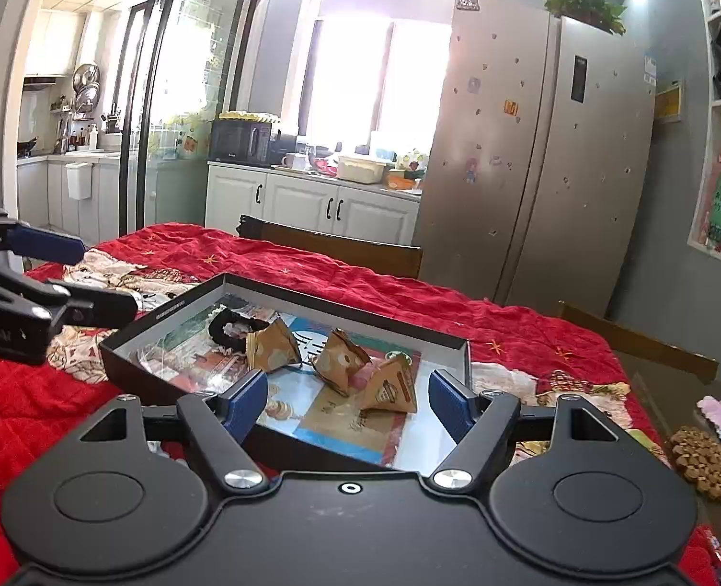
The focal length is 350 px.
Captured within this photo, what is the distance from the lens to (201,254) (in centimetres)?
58.3

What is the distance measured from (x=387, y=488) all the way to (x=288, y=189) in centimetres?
197.7

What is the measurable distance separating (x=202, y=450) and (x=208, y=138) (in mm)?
2460

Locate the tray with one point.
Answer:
(127, 358)

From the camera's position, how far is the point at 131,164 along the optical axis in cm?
156.9

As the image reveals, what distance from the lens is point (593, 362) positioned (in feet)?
1.46

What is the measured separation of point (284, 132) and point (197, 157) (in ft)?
2.04

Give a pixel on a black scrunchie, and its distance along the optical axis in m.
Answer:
[227, 329], 0.355 m

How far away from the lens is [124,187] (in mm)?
1553

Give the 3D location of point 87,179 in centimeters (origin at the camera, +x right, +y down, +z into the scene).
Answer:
(-214.2, -89.2, 210.5)

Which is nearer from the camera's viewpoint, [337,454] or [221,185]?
[337,454]

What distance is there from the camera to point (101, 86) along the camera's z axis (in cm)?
252.2

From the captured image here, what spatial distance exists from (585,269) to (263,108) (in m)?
2.17

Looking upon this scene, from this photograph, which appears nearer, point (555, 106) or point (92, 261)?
point (92, 261)

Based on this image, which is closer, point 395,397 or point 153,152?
point 395,397

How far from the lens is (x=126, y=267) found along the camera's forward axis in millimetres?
483

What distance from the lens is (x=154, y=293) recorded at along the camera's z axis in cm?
43.3

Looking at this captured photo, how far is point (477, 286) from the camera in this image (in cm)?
139.9

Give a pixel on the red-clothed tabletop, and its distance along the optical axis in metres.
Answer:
[520,332], 0.520 metres

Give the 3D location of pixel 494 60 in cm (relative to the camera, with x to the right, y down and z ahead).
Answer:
(52.5, -89.1, 109.1)
